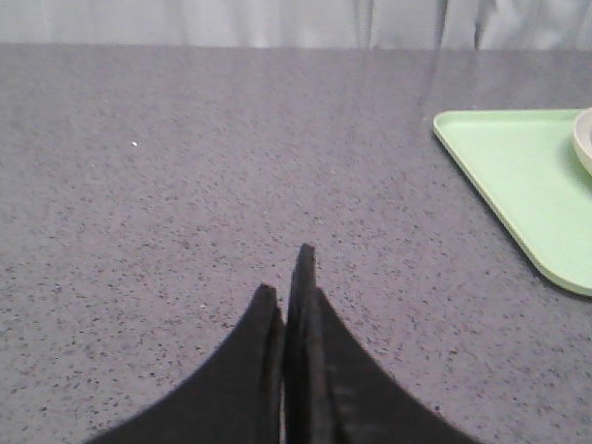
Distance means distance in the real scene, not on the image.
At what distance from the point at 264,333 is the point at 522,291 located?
0.30 meters

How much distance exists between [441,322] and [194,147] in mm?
283

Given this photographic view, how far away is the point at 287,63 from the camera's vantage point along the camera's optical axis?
0.68 meters

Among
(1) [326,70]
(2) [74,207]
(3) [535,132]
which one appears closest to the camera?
(2) [74,207]

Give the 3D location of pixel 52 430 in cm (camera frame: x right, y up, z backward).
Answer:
(-11.9, -10.2, -25.3)

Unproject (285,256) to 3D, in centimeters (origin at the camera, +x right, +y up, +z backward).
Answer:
(-0.8, -2.4, -36.4)

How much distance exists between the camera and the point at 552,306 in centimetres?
33.7

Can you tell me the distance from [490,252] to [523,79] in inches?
15.33

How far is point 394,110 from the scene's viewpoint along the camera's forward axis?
57.4 centimetres

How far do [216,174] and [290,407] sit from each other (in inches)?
14.28

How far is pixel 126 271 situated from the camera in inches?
13.55

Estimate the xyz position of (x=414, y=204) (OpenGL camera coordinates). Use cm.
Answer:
(9.9, 1.5, -42.4)

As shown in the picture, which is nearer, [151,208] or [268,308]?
[268,308]

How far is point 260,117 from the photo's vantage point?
541 millimetres

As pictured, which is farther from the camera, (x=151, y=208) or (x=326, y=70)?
(x=326, y=70)

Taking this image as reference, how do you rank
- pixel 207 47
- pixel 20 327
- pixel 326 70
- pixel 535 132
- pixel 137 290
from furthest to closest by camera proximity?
pixel 207 47 → pixel 326 70 → pixel 535 132 → pixel 137 290 → pixel 20 327

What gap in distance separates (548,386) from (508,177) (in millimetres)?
225

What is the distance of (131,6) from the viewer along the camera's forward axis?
26.33 inches

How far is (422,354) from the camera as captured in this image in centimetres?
30.1

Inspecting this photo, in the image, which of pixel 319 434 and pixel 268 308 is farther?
pixel 268 308

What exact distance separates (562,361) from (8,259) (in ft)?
1.18

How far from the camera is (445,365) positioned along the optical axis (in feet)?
0.97

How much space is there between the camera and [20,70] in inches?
24.08
